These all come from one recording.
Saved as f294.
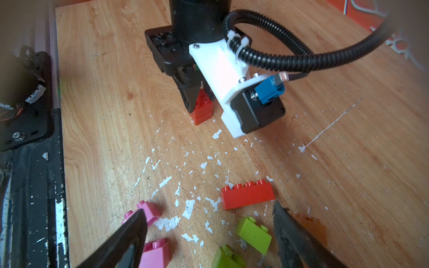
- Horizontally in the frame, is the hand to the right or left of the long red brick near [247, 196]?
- left
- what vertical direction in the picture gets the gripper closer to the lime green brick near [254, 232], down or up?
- down
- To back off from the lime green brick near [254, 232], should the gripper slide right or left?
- left
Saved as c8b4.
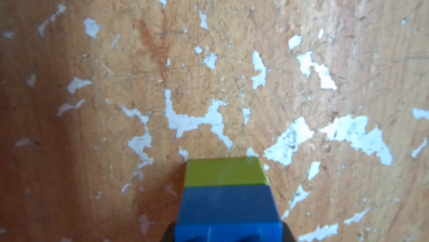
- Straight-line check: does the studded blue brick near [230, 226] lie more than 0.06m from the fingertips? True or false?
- false
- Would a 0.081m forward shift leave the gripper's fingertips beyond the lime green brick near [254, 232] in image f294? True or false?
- true
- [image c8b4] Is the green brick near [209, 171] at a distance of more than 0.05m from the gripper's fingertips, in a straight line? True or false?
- false
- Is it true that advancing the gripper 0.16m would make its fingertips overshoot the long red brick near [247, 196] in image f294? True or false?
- true
